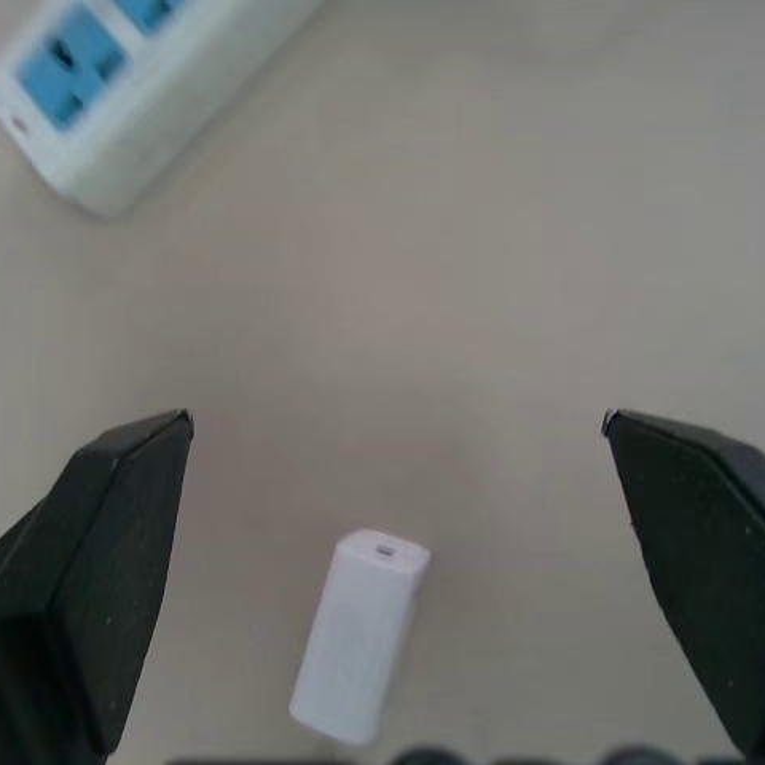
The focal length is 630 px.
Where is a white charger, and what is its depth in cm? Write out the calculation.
Location: (364, 638)
Edges: (312, 622), (401, 649)
Apparent size = √((401 − 312)² + (649 − 622)²) = 93 px
True size ≈ 2.3 cm
Distance from the camera = focal length × true size / apparent size = 630 × 2.3 / 93 = 15.6 cm
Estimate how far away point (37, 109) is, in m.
0.211
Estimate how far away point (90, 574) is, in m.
0.065
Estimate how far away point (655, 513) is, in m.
0.088
